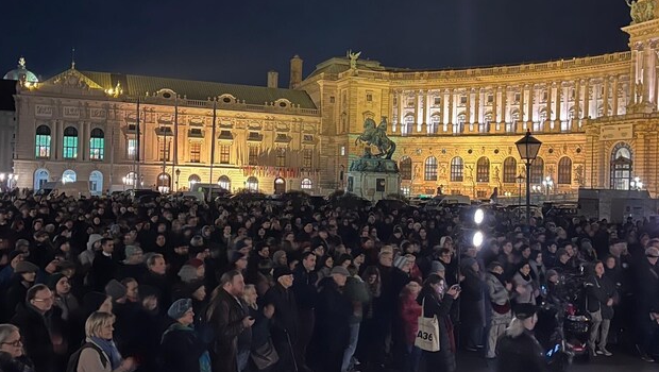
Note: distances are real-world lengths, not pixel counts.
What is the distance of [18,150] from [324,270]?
70.6 m

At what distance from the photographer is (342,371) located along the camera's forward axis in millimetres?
10505

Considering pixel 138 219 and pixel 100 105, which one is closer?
pixel 138 219

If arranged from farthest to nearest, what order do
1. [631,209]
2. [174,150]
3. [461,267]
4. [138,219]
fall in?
1. [174,150]
2. [631,209]
3. [138,219]
4. [461,267]

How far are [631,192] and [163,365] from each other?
34473mm

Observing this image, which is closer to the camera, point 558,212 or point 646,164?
point 558,212

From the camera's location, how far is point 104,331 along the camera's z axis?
617cm

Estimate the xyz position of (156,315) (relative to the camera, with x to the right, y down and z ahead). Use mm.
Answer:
(-1916, 1433, 7437)

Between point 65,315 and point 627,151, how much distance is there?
189ft

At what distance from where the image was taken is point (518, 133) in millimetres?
78651

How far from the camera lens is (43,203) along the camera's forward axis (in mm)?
21861

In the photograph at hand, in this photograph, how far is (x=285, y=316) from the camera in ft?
28.0

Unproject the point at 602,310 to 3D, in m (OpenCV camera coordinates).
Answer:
(4.77, 2.19, 11.75)

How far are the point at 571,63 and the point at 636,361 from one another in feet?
224

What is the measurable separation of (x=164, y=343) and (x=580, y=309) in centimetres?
743

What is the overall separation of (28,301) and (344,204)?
27.0 metres

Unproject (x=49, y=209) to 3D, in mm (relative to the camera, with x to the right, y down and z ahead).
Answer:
(-8425, 720, 20160)

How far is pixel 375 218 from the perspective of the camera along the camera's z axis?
21.7m

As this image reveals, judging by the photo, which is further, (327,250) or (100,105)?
(100,105)

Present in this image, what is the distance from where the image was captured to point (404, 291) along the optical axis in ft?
31.1

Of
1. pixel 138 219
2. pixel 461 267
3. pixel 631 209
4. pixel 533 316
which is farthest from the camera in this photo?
pixel 631 209

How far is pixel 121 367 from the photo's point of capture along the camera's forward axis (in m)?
6.33

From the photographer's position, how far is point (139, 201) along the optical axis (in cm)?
2847
